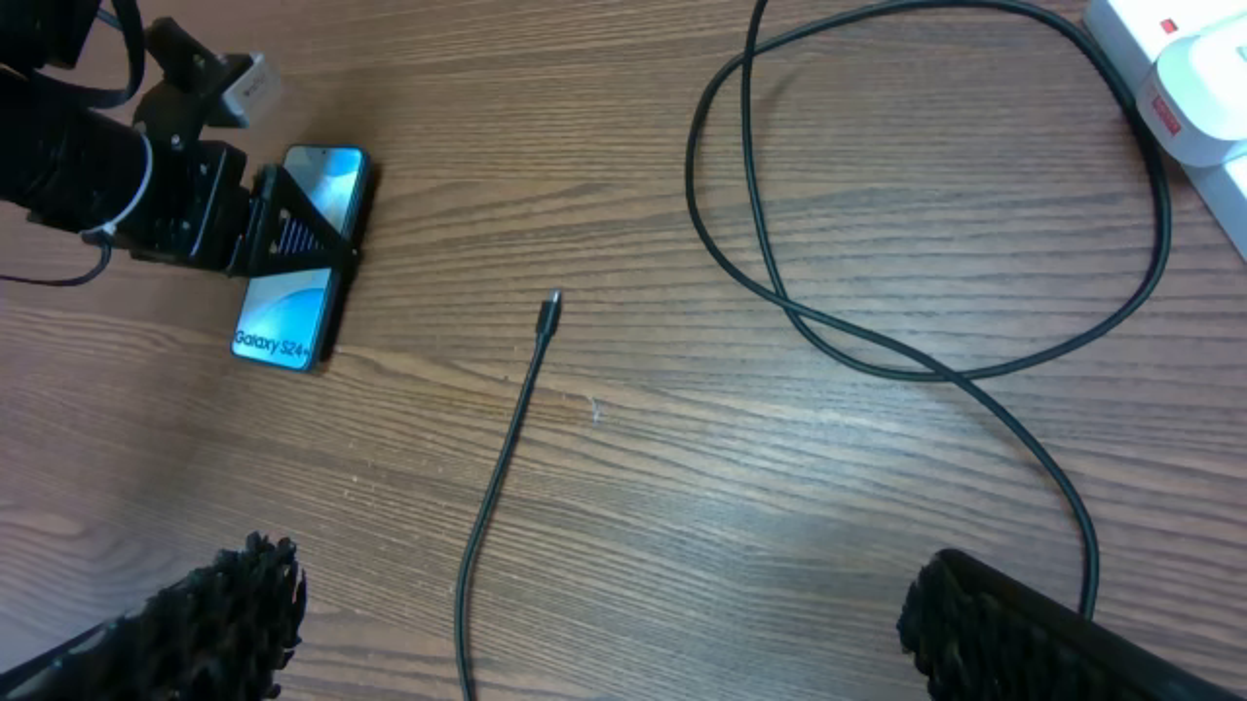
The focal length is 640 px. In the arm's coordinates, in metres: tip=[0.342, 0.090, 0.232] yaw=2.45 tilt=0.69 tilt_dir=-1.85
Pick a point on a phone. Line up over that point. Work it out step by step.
Phone: pixel (293, 302)
Going straight down, the gripper lands at: (769, 504)
Offset right in the picture: about -0.306 m
Offset up in the picture: about 0.127 m
Picture right, in the arm's axes = (cos(yaw), sin(yaw)) = (cos(2.45), sin(2.45)) = (-0.770, 0.638)
Picture up, in the arm's axes = (-sin(yaw), cos(yaw)) = (-0.638, -0.770)
Move = offset right * picture right + offset up * picture up = -0.306 * (-0.770, 0.638) + 0.127 * (-0.638, -0.770) = (0.155, -0.293) m
New position = tip + move = (0.342, 0.090) + (0.155, -0.293) = (0.497, -0.203) m
Distance to move = sqrt(0.155^2 + (-0.293)^2) = 0.331 m
Already lined up (within 0.02 m)? 0.331 >= 0.02, so no
